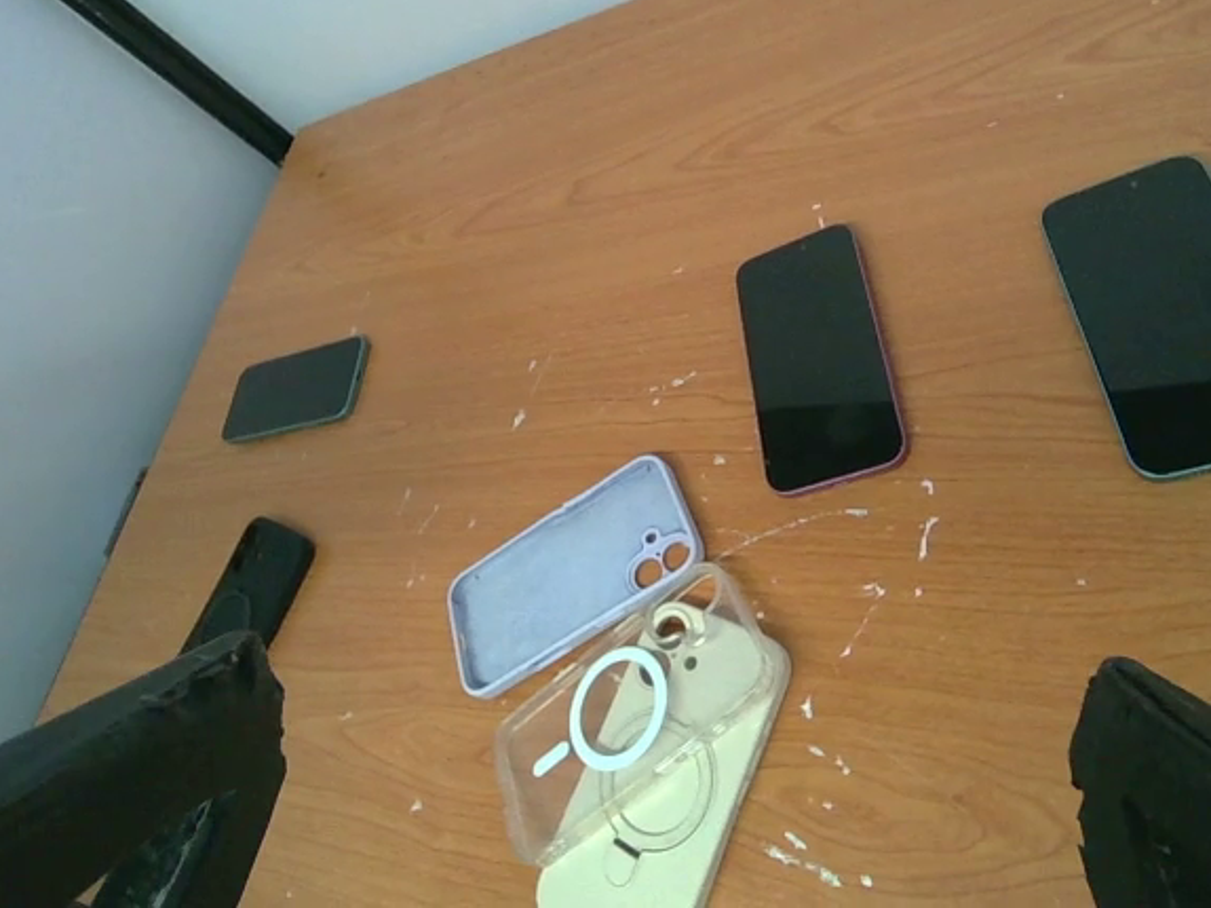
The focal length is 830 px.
<question>If the camera moved only as far as the green-edged phone at <1184, 317> is away, would it still fall short of the dark phone at <296, 387>?</question>
<answer>yes</answer>
<question>If this photo were flipped horizontally, which side of the red-edged phone at <819, 355> would the green-edged phone at <1184, 317> appear on, right or left?</question>
<answer>left</answer>
<question>After spinning the image a full circle, would the green-edged phone at <1184, 317> lie right or left of centre?</question>
<answer>right</answer>
<question>Pulled directly away from the camera, would the red-edged phone at <819, 355> lead the way ahead of the dark phone at <296, 387>?</question>
<answer>no</answer>
<question>From the camera's view, the space between the dark phone at <296, 387> and the red-edged phone at <819, 355> lies on which side of the dark phone at <296, 387>, right or left?</question>
<answer>right</answer>
